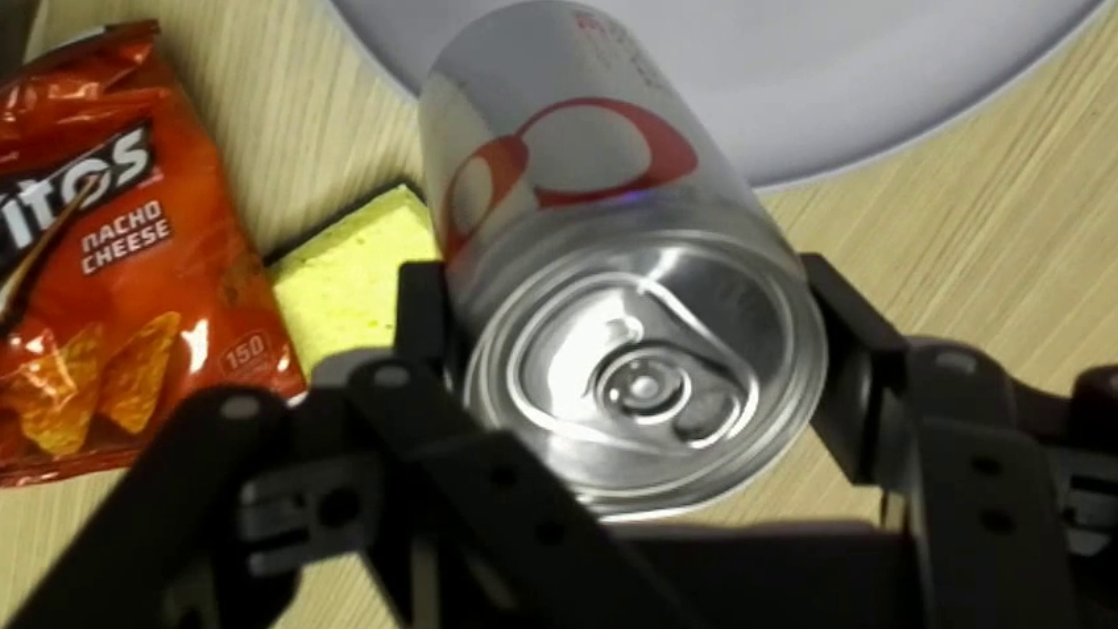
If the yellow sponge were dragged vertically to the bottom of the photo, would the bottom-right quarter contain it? No.
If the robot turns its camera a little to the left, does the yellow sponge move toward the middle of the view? Yes.
